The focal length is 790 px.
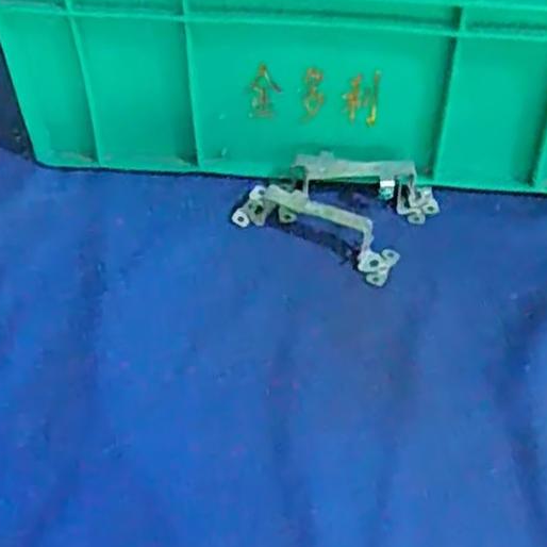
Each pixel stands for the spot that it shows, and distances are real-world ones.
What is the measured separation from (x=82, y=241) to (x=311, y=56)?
207 mm

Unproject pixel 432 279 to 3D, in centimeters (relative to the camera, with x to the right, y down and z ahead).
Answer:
(9.8, 0.4, 48.6)

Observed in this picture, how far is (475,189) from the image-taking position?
529 mm

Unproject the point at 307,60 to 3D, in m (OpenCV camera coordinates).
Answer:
(0.020, -0.129, 0.473)

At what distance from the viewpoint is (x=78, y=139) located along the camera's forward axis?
1.761ft

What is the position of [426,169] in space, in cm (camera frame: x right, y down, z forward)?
(10.3, -7.0, 52.7)

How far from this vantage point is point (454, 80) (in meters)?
0.475

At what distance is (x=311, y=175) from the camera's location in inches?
19.89

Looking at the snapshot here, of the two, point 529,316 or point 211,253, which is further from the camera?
point 211,253

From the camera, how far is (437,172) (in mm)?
528

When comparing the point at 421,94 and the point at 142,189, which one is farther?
the point at 142,189

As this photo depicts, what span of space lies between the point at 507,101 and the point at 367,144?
0.312 feet

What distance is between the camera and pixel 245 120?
0.513 meters

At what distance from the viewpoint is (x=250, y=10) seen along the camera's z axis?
443mm

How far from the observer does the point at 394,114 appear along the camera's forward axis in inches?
19.82

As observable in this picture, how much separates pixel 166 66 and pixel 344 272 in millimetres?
168

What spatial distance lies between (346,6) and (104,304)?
274 millimetres

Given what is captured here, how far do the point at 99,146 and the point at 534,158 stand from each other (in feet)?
0.954

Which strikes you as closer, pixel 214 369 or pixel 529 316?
pixel 529 316

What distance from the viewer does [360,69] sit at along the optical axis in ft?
1.562

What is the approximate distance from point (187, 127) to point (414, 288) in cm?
18.3
